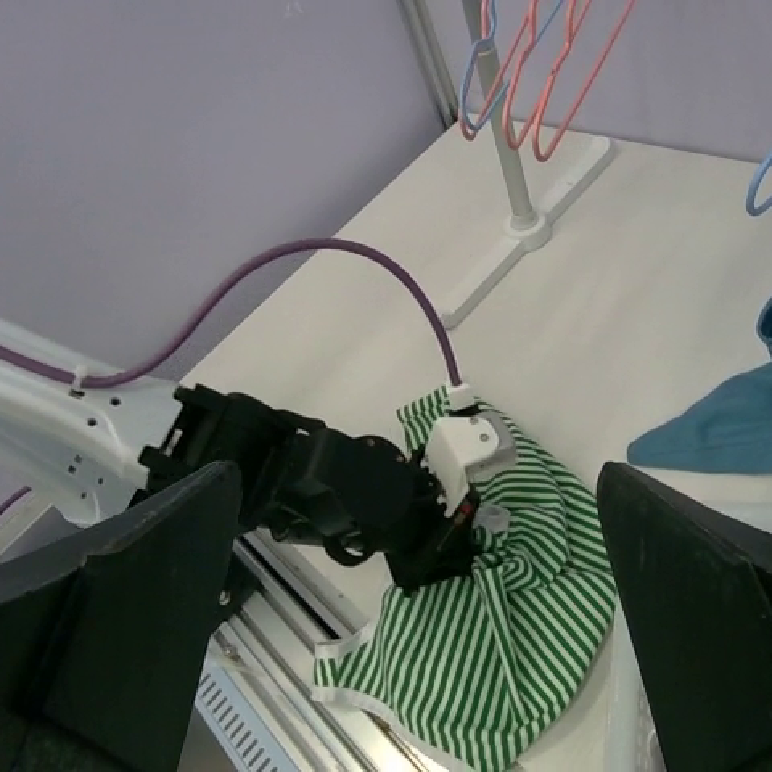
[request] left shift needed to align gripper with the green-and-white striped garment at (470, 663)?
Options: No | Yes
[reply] No
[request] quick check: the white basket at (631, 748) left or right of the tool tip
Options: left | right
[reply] right
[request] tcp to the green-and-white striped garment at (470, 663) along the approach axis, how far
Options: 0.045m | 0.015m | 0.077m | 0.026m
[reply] 0.077m
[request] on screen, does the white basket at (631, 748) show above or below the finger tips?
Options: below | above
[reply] below
